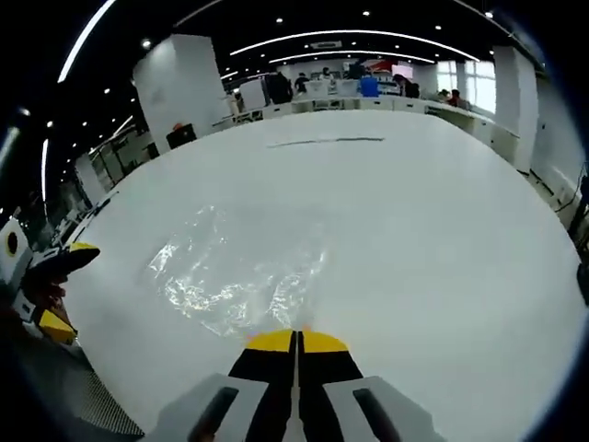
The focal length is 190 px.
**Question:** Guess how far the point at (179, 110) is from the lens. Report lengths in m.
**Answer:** 2.01 m.

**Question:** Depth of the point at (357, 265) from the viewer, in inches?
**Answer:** 6 in.

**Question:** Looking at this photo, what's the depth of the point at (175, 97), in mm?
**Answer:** 1866 mm.

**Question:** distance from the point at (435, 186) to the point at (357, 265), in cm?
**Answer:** 20 cm.

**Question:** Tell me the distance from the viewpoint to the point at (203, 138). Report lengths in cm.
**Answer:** 104 cm.

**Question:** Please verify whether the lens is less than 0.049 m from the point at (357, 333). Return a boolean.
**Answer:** False

